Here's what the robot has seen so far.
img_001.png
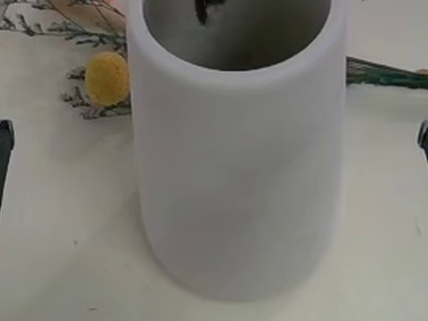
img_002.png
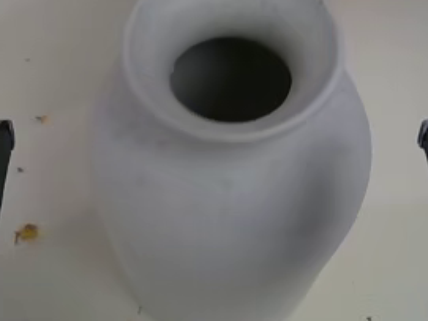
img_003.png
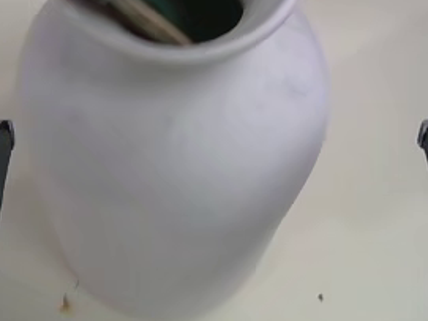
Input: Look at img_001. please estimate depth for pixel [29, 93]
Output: About 12.2 inches
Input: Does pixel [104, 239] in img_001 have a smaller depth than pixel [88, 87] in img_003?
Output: No
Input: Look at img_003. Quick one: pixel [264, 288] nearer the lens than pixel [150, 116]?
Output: No
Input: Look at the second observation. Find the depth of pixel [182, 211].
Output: About 4.9 inches
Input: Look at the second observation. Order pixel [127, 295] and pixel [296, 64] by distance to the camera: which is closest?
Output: Pixel [296, 64]
